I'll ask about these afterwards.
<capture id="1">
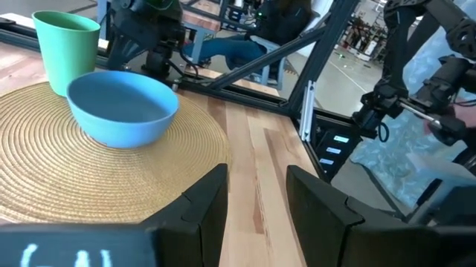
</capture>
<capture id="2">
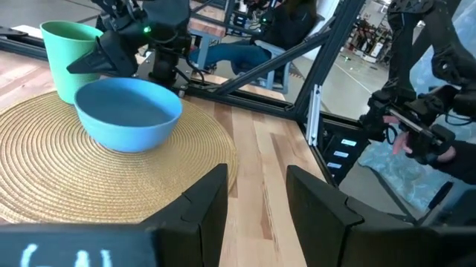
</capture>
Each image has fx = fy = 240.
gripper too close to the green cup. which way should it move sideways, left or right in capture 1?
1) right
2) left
1
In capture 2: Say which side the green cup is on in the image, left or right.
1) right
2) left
2
